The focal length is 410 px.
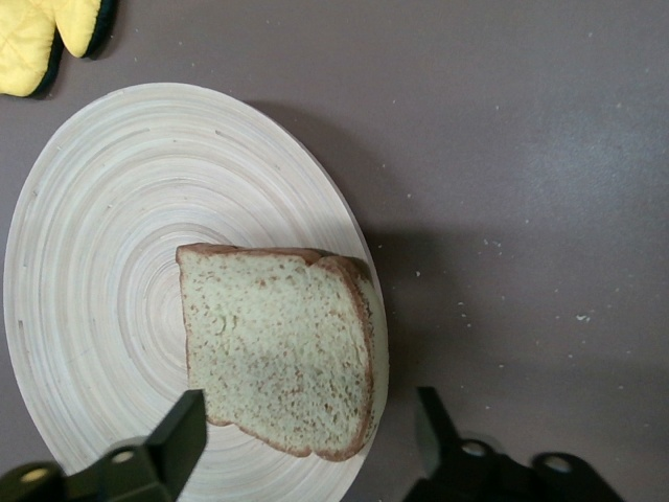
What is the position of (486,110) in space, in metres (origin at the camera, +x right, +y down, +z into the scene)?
(0.079, -0.075, 0.212)

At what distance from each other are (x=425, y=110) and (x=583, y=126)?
78 mm

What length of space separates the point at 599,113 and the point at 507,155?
0.045 meters

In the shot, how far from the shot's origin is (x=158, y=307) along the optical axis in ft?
0.957

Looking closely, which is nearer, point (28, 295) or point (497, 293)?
point (497, 293)

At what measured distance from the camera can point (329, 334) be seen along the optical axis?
0.201m

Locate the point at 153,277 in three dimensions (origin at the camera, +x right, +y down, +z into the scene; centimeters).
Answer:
(-13.2, 1.8, 29.0)

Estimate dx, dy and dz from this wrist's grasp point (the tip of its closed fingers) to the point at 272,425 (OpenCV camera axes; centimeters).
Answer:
(-2.5, 3.6, 6.0)

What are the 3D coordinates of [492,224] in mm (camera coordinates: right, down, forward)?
(83, -15, 216)

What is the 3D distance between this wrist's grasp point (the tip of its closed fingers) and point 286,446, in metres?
0.073

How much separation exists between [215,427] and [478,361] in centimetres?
17.9

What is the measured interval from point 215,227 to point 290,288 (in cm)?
8.2

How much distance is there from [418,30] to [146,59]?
0.199 metres

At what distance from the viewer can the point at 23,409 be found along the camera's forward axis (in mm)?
384

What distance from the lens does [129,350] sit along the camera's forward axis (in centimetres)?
30.5

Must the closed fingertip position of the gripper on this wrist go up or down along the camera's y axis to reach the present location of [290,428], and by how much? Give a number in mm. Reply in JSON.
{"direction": "down", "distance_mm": 34}

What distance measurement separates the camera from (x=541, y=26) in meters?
0.199

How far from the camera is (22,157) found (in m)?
0.354

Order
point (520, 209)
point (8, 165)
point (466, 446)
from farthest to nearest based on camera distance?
point (8, 165), point (520, 209), point (466, 446)

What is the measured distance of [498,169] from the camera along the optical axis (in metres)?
0.213

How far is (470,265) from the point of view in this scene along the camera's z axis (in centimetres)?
22.2

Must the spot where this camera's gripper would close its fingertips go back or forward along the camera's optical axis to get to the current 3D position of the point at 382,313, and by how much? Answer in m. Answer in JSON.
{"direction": "forward", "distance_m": 0.037}

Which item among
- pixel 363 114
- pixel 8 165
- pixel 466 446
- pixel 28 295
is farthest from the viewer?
pixel 8 165

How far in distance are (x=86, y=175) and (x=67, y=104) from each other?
0.309ft

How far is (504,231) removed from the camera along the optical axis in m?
0.214

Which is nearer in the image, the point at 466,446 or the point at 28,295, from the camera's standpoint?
the point at 466,446

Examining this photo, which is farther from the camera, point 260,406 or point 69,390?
point 69,390
